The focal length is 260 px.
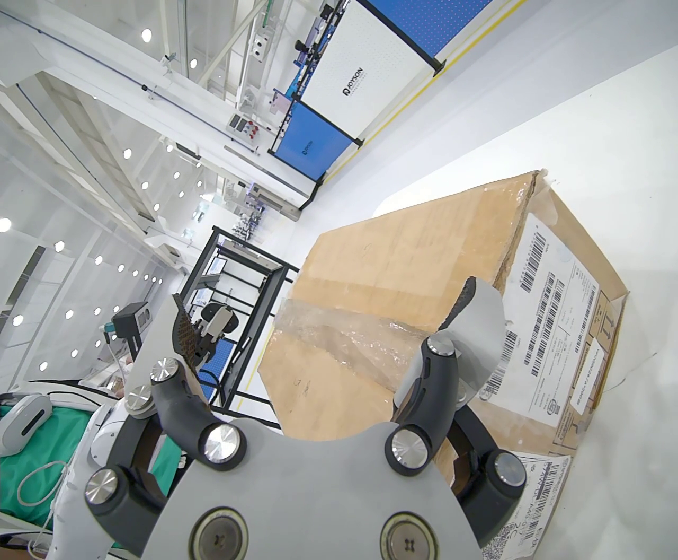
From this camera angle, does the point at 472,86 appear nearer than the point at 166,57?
Yes

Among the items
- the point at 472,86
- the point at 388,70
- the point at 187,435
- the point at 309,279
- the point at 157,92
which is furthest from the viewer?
the point at 157,92

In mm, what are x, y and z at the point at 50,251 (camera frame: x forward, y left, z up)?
(3505, 4125, 355)

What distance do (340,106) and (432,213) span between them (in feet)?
12.50

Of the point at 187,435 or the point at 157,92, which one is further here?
the point at 157,92

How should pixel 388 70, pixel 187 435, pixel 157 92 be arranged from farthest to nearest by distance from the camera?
pixel 157 92 → pixel 388 70 → pixel 187 435

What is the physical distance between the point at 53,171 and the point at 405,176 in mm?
4549

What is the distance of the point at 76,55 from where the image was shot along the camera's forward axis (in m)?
2.66

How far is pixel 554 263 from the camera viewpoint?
153 millimetres

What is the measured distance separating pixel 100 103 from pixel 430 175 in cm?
510.3

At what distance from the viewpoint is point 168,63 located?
345.8cm

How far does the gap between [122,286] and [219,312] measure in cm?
639.6

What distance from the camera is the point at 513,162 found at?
1.137 feet

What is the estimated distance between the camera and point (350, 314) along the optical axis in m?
0.23

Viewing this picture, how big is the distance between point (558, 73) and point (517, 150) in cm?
149.9

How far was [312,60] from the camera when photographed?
3.04 meters

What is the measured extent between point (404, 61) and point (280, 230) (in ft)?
11.24

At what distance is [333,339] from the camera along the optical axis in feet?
0.76

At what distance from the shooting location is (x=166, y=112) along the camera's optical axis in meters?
3.41

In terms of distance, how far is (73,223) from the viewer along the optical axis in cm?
377.7

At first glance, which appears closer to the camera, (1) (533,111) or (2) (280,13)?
(1) (533,111)

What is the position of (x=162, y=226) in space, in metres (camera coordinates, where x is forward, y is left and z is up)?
(5.201, 3.487, 0.998)

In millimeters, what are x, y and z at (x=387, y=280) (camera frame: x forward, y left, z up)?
(207, -45, -5)
